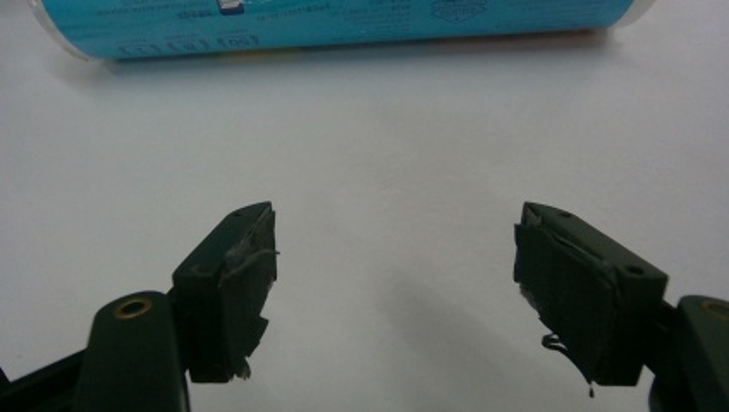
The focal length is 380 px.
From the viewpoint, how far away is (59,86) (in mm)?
215

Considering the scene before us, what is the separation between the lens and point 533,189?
6.81 inches

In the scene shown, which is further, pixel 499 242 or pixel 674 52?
pixel 674 52

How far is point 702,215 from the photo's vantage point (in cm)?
16.4

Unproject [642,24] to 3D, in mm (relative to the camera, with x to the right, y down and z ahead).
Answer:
(168, -110, 225)

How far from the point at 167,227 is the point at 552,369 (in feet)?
0.56

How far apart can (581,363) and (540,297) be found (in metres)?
0.02

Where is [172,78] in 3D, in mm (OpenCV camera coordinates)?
(-111, -74, 217)

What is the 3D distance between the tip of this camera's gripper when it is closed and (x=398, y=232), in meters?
0.05

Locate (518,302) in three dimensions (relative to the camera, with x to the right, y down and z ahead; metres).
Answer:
(0.062, 0.039, 0.148)

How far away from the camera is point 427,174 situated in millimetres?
179

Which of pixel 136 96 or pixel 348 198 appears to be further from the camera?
pixel 136 96

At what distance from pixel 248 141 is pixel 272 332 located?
98 mm

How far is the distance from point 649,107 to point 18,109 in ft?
1.12

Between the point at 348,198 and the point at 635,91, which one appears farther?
the point at 635,91

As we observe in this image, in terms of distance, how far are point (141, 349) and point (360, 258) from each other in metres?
0.11

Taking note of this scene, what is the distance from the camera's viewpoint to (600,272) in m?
0.07

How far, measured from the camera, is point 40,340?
147mm

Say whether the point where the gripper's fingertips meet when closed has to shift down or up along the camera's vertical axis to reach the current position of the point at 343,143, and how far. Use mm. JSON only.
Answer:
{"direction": "up", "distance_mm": 38}

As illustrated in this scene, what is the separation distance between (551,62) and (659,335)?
18.8 cm

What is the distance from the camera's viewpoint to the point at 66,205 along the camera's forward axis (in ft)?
0.58

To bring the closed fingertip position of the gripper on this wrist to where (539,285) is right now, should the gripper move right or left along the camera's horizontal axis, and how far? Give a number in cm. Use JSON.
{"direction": "right", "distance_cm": 3.4}

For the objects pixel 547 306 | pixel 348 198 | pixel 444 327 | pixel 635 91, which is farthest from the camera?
pixel 635 91

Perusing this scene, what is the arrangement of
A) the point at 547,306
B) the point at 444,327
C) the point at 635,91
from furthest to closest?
the point at 635,91, the point at 444,327, the point at 547,306

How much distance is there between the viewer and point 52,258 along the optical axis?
164mm

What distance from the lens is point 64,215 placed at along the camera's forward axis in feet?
0.57

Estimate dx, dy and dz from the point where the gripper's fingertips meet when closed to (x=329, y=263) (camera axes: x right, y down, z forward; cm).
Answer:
(-2.4, 1.8, 4.7)
